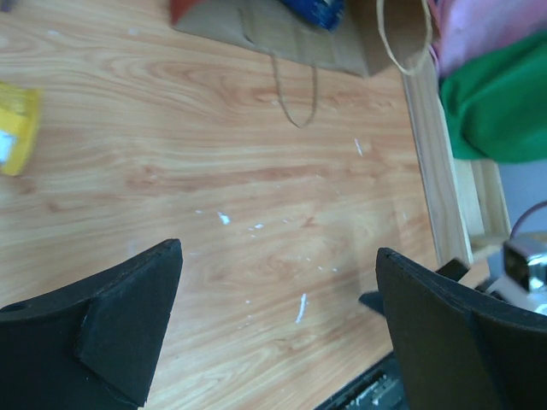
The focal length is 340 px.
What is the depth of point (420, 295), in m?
0.101
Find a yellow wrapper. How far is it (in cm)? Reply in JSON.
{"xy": [20, 102], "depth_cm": 22.3}
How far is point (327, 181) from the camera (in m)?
0.438
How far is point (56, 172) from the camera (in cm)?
24.9
